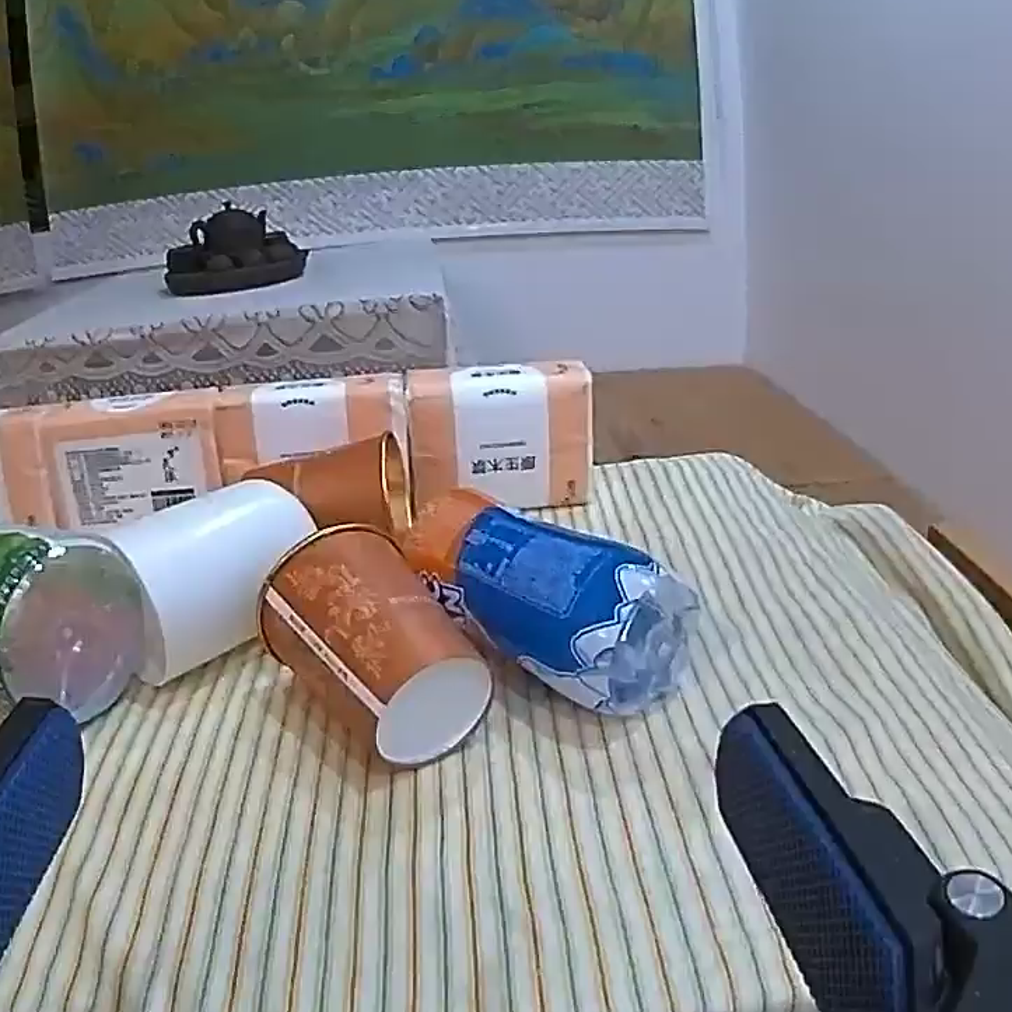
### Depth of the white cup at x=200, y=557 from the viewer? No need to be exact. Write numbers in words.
Thirty-seven centimetres

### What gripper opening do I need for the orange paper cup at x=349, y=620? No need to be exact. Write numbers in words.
Six centimetres

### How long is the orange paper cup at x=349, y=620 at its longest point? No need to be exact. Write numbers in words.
Ten centimetres

